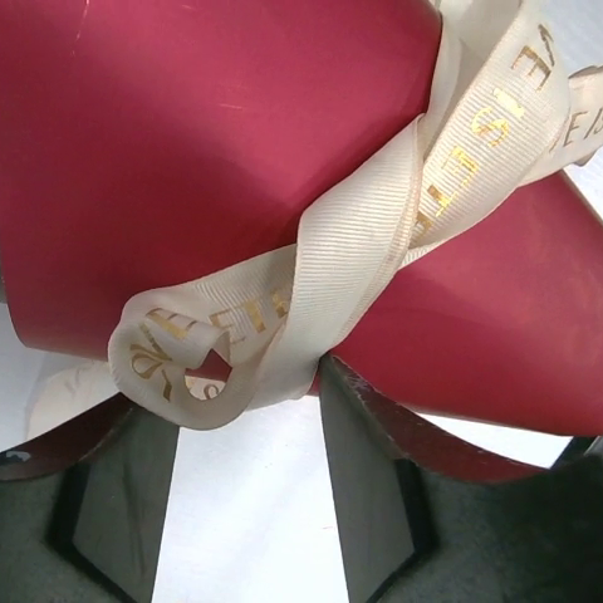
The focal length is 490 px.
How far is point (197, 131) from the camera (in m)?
0.10
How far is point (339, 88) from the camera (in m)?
0.11
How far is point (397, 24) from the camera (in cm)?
11.0
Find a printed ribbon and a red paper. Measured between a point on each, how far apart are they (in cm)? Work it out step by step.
Printed ribbon: at (508, 119), depth ≈ 11.2 cm
Red paper: at (165, 137), depth ≈ 9.7 cm
Gap in the image plane ≈ 7.7 cm
Depth gap = 11.2 - 9.7 = 1.5 cm
Straight-line distance = √(gap in the image plane² + depth gap²) = √(7.7² + 1.5²) = 7.8 cm
